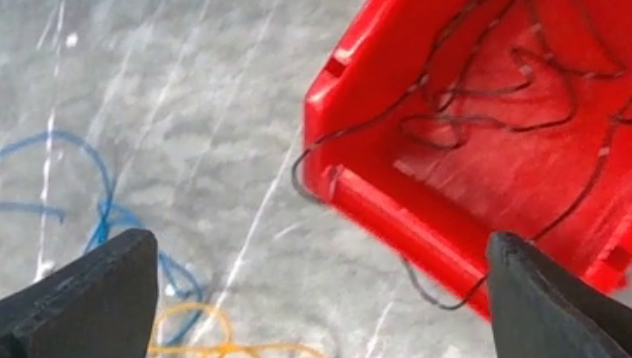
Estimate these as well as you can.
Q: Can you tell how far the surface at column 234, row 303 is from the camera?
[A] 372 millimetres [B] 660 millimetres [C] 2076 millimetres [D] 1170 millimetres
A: A
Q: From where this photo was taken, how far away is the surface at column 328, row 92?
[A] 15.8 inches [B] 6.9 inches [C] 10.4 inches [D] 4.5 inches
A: C
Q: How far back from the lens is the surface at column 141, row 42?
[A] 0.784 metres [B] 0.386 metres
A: B
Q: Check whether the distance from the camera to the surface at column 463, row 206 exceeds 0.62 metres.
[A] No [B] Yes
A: A
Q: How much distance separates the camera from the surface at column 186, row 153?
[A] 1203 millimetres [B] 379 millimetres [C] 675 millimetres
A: B
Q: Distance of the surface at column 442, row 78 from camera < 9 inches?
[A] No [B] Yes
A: A
